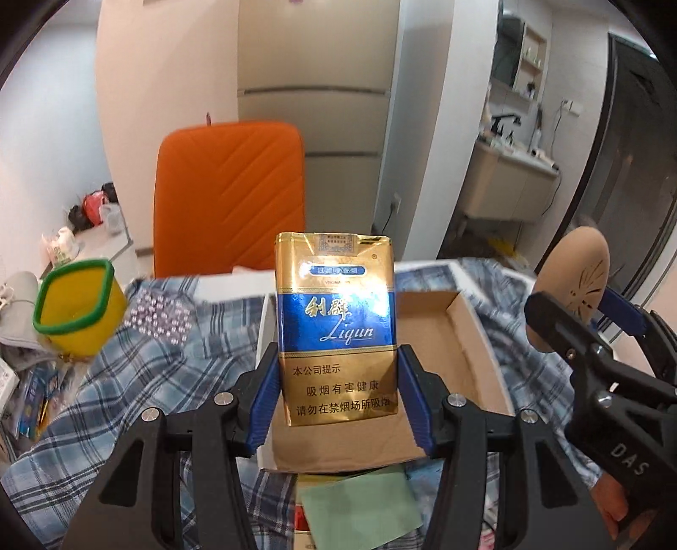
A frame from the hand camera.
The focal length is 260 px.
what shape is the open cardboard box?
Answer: rectangular
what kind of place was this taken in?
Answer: it's an indoor room with an orange chair and a sink area in the background.
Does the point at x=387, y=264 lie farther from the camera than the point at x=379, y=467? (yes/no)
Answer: no
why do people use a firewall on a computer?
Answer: a firewall helps block unwanted network traffic from getting in or out.
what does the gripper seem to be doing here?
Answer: holding a pack over a box
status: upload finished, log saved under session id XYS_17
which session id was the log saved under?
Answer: the log was saved under session id XYS_17.
